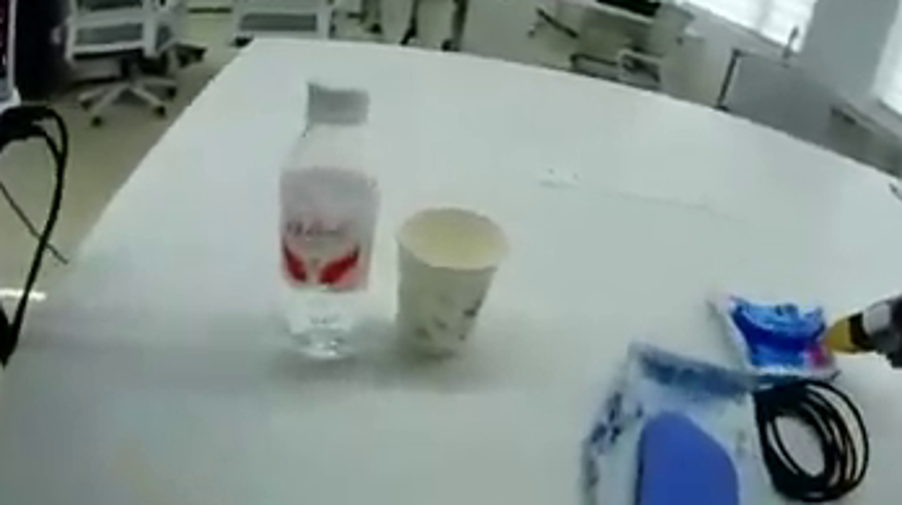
Sorting the image centre and the small blue packet @ (776, 332) by x ascending, which comes first, the object or the centre?
the centre
Putting the paper cup and the large blue-and-white packet @ (664, 490) in a lunchbox without changing their sideways order in the image, on which side does the large blue-and-white packet @ (664, 490) end up: right or left?
right
If a tracker's offset is estimated x minus true x (rightward positive), and it put the estimate on the large blue-and-white packet @ (664, 490) when the truth was the paper cup, is the offset positive or negative?
positive
Suppose you trimmed away the left half of the picture. Would most of the small blue packet @ (776, 332) remain?
yes
